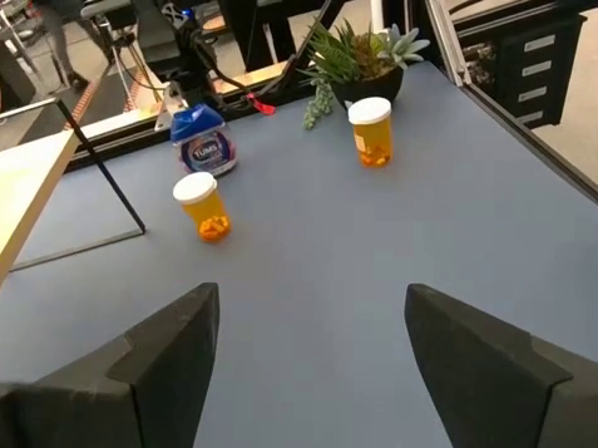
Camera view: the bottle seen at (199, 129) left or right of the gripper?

left

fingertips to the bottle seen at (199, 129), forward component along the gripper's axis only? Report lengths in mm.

416 millimeters

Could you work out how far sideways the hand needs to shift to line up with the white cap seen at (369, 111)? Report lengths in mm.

right: 88 millimeters

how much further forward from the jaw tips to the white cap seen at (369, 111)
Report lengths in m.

0.359 meters

